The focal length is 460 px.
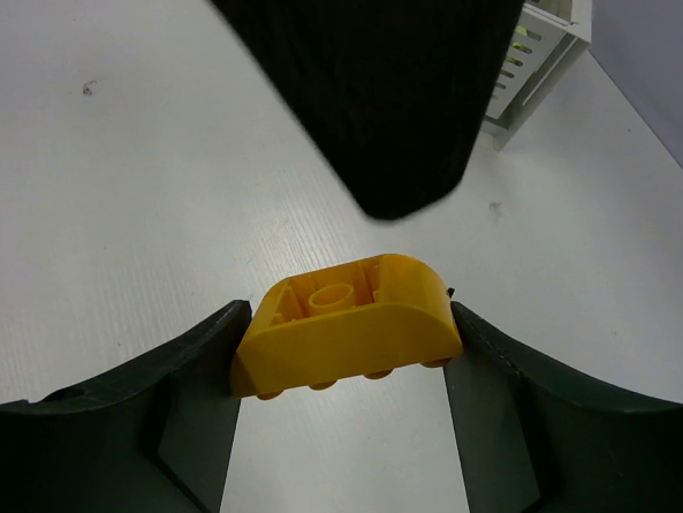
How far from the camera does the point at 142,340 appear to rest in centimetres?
28.6

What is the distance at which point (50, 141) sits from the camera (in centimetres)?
33.2

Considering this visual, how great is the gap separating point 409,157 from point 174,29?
16.93 inches

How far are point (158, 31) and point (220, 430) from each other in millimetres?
404

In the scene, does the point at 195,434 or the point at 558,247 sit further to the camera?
the point at 558,247

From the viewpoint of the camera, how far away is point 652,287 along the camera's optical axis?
0.402m

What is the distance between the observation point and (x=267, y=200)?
35.3cm

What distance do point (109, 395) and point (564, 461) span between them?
0.069 metres

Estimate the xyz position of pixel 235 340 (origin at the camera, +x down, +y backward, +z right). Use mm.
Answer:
(24, -128, -30)

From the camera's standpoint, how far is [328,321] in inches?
4.42

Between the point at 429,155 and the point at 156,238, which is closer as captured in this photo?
the point at 429,155

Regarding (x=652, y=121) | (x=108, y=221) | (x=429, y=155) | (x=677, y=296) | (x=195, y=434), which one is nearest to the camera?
(x=429, y=155)

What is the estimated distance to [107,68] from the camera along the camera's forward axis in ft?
1.225

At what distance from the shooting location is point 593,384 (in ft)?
0.261

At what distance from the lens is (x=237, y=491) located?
0.858ft

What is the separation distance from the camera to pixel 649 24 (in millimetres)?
510

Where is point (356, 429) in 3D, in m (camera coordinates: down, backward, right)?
(0.110, -0.292, 0.010)

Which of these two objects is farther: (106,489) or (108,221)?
(108,221)

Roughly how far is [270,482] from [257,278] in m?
0.130

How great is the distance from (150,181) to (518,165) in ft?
1.080

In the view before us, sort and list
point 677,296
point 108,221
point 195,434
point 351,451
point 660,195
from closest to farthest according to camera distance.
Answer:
point 195,434, point 351,451, point 108,221, point 677,296, point 660,195

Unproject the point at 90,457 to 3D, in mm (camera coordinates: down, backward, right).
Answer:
(26, -59, -33)
